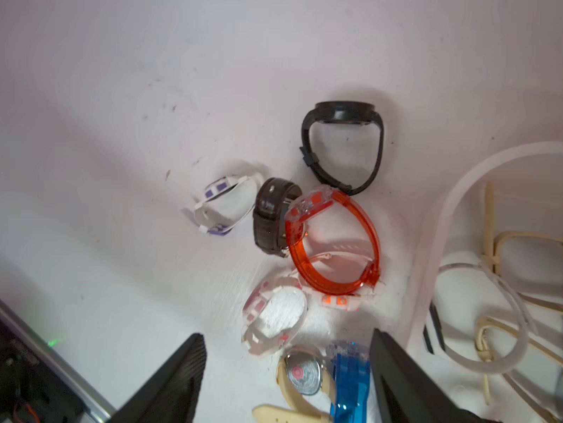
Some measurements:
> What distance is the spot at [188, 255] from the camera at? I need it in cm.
23.8 centimetres.
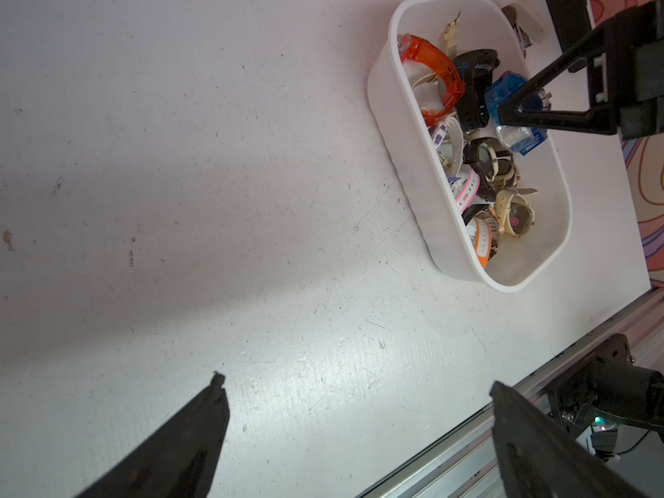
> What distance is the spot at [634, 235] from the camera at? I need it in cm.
44.7 centimetres.
